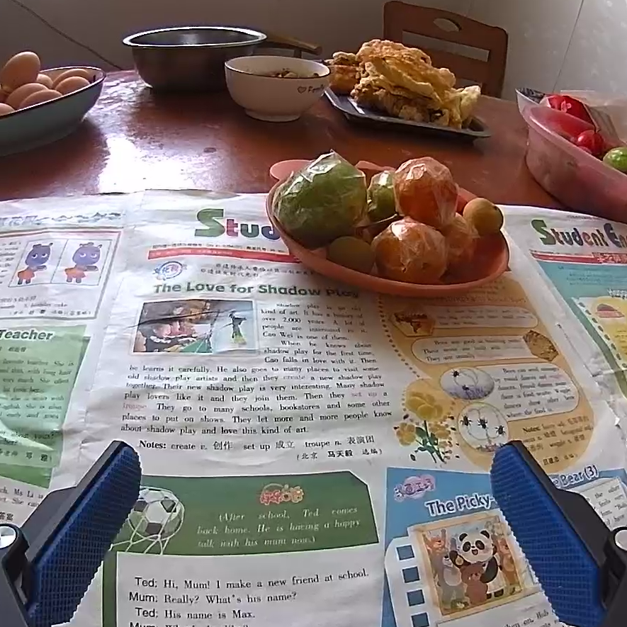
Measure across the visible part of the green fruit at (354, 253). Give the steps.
Real size ≈ 2.5 cm
Endpoints: (329, 245), (373, 259)
Size in the image = √((373 − 329)² + (259 − 245)²) = 46 px
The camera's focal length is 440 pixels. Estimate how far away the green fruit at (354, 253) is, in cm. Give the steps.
Depth = focal length × real size ÷ size in the image = 440 × 2.5 ÷ 46 = 23.9 cm
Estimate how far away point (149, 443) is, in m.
0.166
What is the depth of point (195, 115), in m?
0.419
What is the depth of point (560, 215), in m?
0.353
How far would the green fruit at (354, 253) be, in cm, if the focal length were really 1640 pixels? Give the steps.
Depth = focal length × real size ÷ size in the image = 1640 × 2.5 ÷ 46 = 89.1 cm
